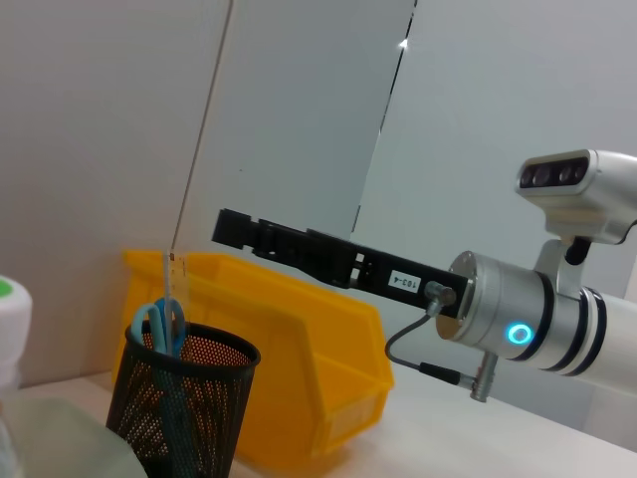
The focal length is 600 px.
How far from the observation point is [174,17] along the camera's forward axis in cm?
50.9

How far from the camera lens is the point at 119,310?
552 millimetres

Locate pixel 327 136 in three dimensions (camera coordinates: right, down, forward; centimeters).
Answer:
(2.1, -13.5, 78.5)

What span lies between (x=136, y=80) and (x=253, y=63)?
15.4cm

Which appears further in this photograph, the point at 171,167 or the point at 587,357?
the point at 171,167

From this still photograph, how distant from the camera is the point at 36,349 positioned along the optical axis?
0.486m

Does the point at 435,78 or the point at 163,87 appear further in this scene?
the point at 435,78

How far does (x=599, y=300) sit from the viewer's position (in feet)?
1.309

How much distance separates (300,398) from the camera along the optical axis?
0.430 metres

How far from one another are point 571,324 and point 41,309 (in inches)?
15.24

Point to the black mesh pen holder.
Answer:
(182,407)

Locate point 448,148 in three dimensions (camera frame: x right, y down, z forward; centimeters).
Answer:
(20.2, -13.7, 90.2)

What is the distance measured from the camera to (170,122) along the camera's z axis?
53.9 cm

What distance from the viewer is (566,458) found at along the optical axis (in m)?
0.653

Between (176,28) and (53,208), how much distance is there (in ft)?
0.599

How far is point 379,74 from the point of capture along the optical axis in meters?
0.861

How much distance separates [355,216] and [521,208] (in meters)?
0.241

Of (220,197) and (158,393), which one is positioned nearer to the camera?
(158,393)
